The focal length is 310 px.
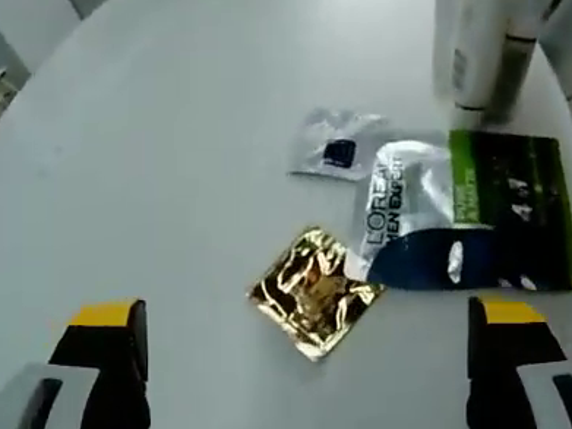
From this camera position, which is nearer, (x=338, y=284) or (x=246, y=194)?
(x=338, y=284)

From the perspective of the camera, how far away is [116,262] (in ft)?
0.75

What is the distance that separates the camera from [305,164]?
0.729 feet

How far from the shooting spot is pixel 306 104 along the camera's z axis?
25.1 centimetres

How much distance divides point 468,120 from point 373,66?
0.11 meters

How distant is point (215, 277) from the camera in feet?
0.66

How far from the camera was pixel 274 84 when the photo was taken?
27.5 centimetres

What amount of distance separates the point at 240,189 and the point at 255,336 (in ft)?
0.35

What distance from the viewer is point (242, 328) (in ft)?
0.60

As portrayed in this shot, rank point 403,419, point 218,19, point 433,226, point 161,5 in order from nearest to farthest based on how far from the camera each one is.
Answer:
point 403,419, point 433,226, point 218,19, point 161,5

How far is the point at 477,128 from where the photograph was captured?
0.19 meters

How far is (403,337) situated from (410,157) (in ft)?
0.39

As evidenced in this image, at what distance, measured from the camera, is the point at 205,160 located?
252 millimetres

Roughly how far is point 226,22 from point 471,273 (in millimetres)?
419

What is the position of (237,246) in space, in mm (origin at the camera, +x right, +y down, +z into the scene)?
(-32, 22, 208)

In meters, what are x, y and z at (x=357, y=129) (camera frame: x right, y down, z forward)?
(0.054, -0.063, 0.224)

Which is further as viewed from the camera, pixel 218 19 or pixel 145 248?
pixel 218 19

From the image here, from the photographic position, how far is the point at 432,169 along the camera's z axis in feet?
0.62

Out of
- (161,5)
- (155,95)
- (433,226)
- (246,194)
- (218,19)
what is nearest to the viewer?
(433,226)

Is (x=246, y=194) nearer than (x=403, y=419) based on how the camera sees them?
No

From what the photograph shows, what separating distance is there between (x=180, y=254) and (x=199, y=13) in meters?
0.41

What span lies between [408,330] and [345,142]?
0.451 ft

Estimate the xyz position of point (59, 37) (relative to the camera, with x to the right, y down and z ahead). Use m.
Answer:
(-1.919, -1.361, 1.732)
